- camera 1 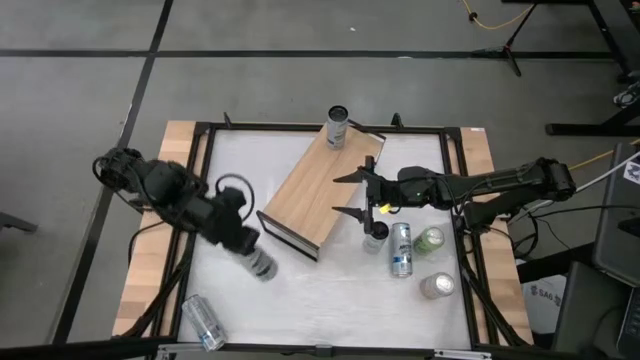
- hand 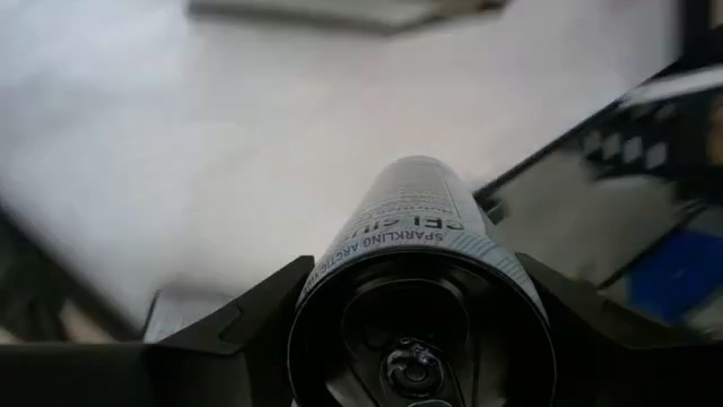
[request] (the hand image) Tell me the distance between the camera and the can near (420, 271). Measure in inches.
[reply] Roughly 2.7 inches.
